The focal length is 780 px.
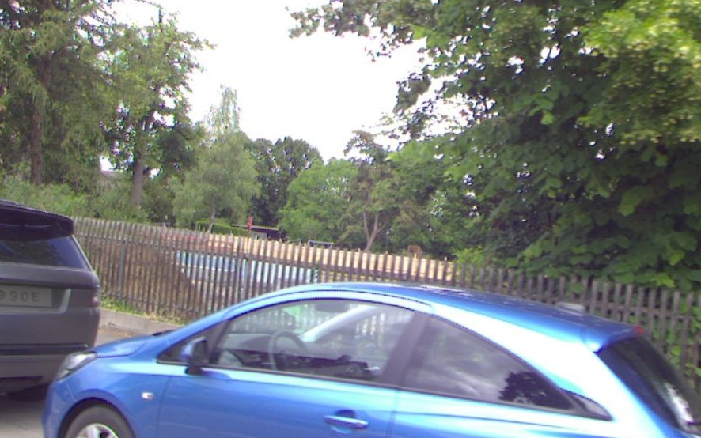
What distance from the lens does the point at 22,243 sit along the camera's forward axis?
6.77m

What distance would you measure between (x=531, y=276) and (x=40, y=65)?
17.0 m

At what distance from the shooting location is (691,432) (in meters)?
3.13

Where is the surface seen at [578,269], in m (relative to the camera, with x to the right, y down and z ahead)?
(2.25, 0.49, 7.61)

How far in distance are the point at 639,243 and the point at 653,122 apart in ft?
6.97

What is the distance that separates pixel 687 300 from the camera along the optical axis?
6.92 metres

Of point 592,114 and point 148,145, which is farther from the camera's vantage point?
point 148,145

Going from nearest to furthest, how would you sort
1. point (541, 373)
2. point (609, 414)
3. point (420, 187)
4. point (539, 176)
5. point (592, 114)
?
point (609, 414) → point (541, 373) → point (592, 114) → point (539, 176) → point (420, 187)

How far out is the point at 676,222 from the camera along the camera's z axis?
753cm

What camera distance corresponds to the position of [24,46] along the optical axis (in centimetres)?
1975

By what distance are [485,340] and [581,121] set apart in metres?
4.26

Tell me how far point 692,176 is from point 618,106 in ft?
5.44

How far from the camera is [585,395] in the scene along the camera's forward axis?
3135mm

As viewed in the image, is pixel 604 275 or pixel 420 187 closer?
pixel 604 275

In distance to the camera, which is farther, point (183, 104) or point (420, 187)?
point (183, 104)

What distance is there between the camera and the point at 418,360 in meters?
3.58

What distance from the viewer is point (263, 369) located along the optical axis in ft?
13.4

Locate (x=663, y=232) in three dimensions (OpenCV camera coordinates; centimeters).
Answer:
(301, 13, 744)

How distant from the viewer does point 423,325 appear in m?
3.57

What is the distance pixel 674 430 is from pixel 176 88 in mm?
57675

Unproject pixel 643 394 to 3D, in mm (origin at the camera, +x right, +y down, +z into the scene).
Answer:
(1171, 677, 3050)

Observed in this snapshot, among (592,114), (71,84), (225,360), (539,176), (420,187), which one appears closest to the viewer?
(225,360)

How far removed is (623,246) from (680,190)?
748 millimetres
